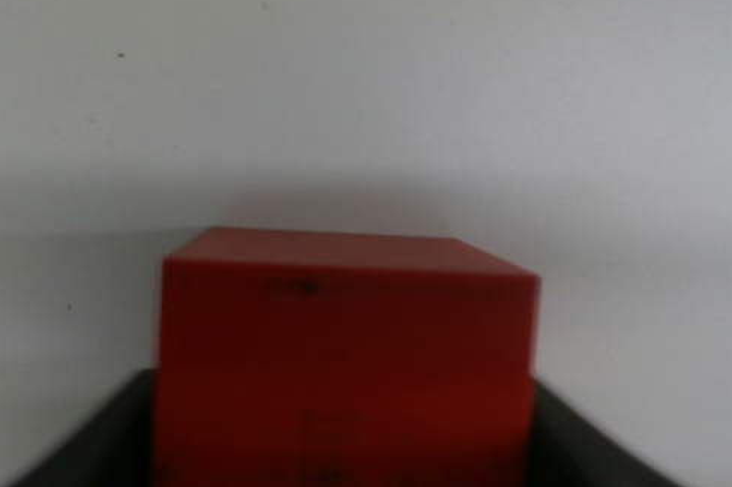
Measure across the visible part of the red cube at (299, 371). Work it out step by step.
Physical span ≈ 5.3 cm
Endpoints: (159, 365), (531, 381)
Apparent span = √((531 − 159)² + (381 − 365)²) = 372 px
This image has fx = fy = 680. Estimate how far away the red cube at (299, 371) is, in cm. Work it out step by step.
Depth = focal length × physical span ÷ apparent span = 680 × 5.3 ÷ 372 = 9.7 cm
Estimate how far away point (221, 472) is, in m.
0.096
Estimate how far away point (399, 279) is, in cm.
9.4
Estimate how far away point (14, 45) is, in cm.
13.5
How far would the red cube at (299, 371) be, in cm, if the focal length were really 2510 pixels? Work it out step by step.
Depth = focal length × physical span ÷ apparent span = 2510 × 5.3 ÷ 372 = 35.8 cm
